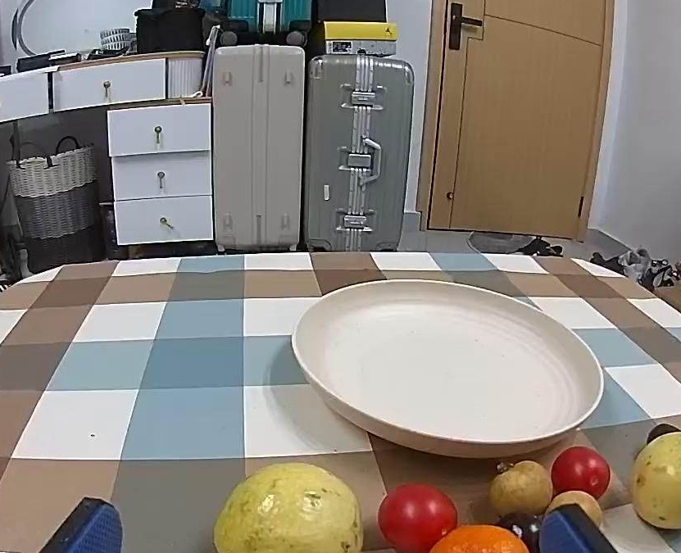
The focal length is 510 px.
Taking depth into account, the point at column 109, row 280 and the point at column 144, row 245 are 1.85 m apart.
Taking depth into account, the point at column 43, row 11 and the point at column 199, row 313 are 2.89 m apart.
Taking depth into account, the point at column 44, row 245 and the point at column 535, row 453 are 2.40 m apart.
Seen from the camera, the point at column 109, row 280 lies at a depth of 0.56 m.
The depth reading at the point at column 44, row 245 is 2.13 m.
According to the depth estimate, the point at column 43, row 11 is 2.28 m from the camera.
